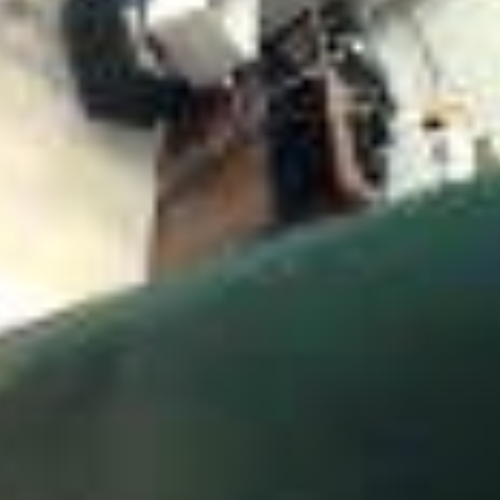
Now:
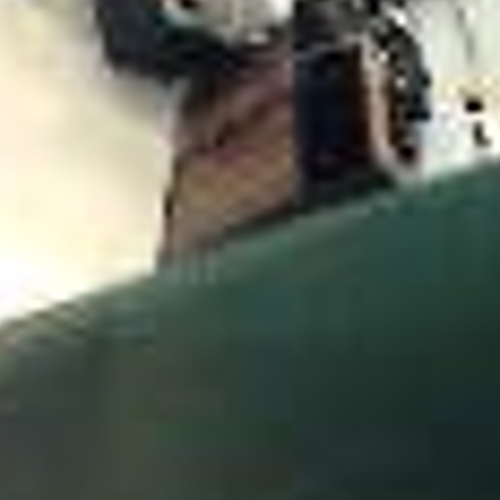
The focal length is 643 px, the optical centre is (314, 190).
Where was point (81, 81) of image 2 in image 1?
[60, 134]
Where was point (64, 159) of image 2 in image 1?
[47, 209]
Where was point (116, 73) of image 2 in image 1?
[92, 123]
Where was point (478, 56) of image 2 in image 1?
[438, 78]
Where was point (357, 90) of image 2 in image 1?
[323, 121]
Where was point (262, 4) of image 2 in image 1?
[228, 46]
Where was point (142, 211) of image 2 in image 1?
[125, 253]
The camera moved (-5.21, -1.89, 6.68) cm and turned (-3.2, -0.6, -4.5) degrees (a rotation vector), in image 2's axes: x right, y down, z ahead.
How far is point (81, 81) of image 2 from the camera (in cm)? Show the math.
In image 1: (60, 134)
Lens distortion: too large to triangulate
Depth: about 176.1 cm
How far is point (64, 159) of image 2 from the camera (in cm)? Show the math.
In image 1: (47, 209)
Lens distortion: too large to triangulate
Depth: about 158.6 cm
